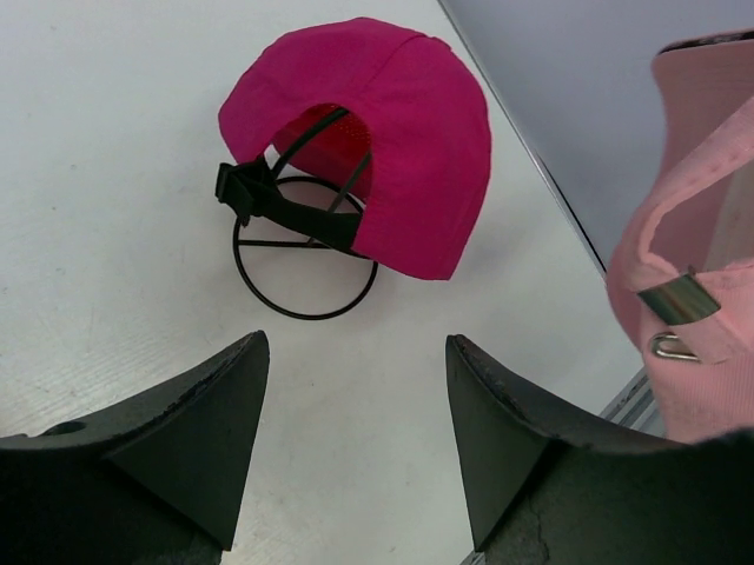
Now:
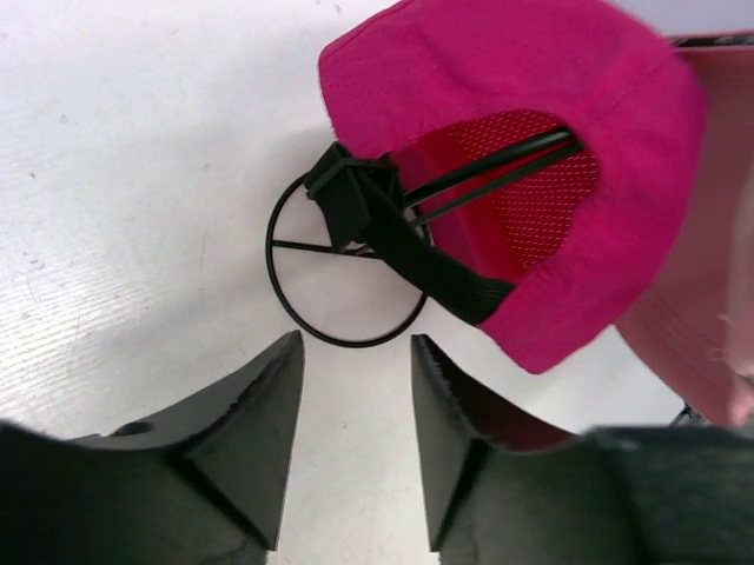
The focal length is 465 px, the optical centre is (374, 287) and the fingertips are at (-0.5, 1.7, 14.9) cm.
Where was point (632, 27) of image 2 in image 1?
[376, 30]
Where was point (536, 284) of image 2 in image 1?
[374, 209]
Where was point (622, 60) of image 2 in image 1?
[369, 54]
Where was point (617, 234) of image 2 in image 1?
[412, 161]
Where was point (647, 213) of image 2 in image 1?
[425, 141]
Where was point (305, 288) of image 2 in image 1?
[271, 276]
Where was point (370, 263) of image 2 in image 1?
[325, 252]
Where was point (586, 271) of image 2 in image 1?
[405, 191]
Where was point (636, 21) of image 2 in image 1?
[384, 24]
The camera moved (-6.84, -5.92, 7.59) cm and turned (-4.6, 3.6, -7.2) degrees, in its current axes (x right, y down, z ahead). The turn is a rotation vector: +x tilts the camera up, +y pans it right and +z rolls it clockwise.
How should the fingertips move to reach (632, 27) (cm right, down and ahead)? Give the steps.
Same point in image 1: (376, 30)
Lens distortion: small
With the camera's turn undone = (376, 30) rotated by (4.6, -3.6, 7.2) degrees = (382, -20)
Disparity in x = 382 - 632 = -250 px
Pixels from centre = 382 - 374 = 8 px
Depth = (focal length * move right - pixels from centre * move ahead) / disparity = (465 * (-6.84) - 8 * 7.59) / (-250) = (-3180.6 - 60.72) / (-250) = -3241.32 / (-250) = 13.0 cm
Right of the camera ≈ 7.3 cm
Down from the camera ≈ -7.4 cm
From the fingertips = (right, down, depth) - fingertips = (7.3, -7.4, 13.0) - (-0.5, 1.7, 14.9) = (7.8, -9.1, -1.9) cm
Between the fingers? no
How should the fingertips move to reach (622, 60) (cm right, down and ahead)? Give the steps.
Same point in image 1: (369, 54)
Lens distortion: small
With the camera's turn undone = (369, 54) rotated by (4.6, -3.6, 7.2) degrees = (372, 5)
Disparity in x = 372 - 622 = -250 px
Pixels from centre = 372 - 374 = -2 px
Depth = (focal length * move right - pixels from centre * move ahead) / disparity = (465 * (-6.84) - (-2) * 7.59) / (-250) = (-3180.6 - (-15.18)) / (-250) = -3165.42 / (-250) = 12.7 cm
Right of the camera ≈ 6.9 cm
Down from the camera ≈ -6.3 cm
From the fingertips = (right, down, depth) - fingertips = (6.9, -6.3, 12.7) - (-0.5, 1.7, 14.9) = (7.4, -8.0, -2.2) cm
Between the fingers? no
